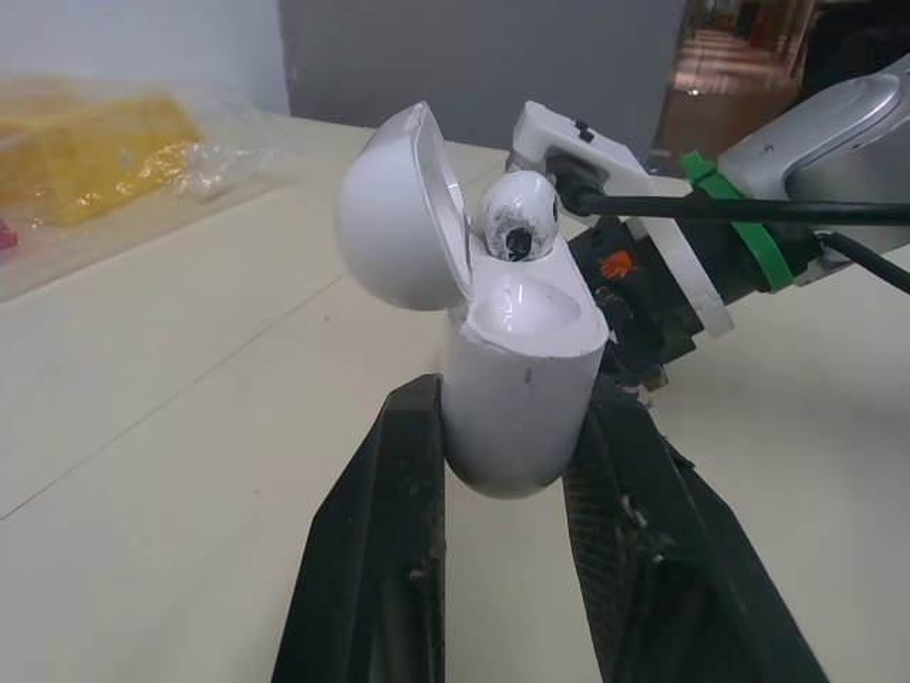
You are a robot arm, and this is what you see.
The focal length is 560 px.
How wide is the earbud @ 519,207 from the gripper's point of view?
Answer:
about 1.1 cm
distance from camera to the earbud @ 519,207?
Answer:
about 7.9 cm
